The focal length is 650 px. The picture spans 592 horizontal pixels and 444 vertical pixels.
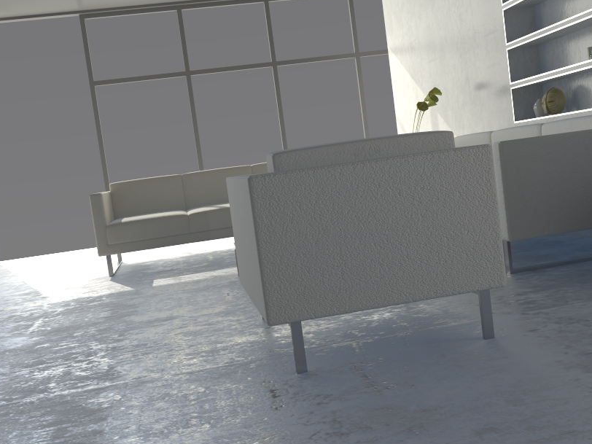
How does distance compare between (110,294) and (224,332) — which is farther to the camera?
(110,294)

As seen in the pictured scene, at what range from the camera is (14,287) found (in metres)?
4.57

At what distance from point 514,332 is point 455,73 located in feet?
10.9

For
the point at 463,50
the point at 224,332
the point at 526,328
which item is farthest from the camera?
the point at 463,50

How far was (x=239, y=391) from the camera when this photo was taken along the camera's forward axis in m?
1.81

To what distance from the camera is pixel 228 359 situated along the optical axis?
214cm

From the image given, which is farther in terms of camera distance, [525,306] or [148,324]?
[148,324]

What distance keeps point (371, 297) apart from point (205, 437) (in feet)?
2.14

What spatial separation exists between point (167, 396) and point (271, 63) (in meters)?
5.77

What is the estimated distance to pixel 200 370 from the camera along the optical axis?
205 cm

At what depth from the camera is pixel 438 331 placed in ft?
7.09

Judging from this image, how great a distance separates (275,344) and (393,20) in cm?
459

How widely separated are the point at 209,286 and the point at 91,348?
1109 mm

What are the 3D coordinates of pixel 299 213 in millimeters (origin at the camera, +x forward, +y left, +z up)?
(1860, -9, 23)

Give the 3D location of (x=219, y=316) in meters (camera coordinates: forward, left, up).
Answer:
(2.81, 0.33, -0.41)

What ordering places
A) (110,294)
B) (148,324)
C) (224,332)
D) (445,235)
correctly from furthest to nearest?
1. (110,294)
2. (148,324)
3. (224,332)
4. (445,235)

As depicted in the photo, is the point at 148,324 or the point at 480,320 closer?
the point at 480,320

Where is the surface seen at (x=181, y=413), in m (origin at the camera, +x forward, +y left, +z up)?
(1.70, 0.30, -0.50)

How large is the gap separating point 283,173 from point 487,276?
0.70m

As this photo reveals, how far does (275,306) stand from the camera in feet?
6.12

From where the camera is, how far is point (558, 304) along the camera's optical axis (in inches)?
91.1

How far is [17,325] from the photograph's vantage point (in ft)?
10.4

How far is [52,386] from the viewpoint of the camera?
6.83 feet
